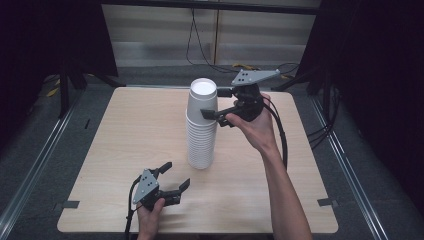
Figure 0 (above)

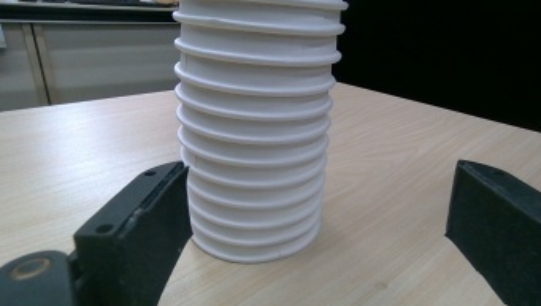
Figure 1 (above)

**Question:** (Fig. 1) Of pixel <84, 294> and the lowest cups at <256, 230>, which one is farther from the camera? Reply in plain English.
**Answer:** The lowest cups at <256, 230> is deeper.

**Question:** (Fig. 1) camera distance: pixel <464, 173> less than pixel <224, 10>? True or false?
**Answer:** True

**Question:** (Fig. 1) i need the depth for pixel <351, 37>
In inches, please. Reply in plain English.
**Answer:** Looks like 31.1 inches.

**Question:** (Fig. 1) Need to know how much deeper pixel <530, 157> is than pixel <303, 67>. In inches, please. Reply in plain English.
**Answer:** That's about 7.5 inches.

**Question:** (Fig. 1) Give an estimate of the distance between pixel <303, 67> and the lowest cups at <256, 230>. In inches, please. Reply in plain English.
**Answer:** Somewhere around 3.5 inches.

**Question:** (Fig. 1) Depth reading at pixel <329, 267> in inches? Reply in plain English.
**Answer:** Somewhere near 7.6 inches.

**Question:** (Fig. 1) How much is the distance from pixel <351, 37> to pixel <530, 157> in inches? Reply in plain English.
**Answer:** About 20.7 inches apart.

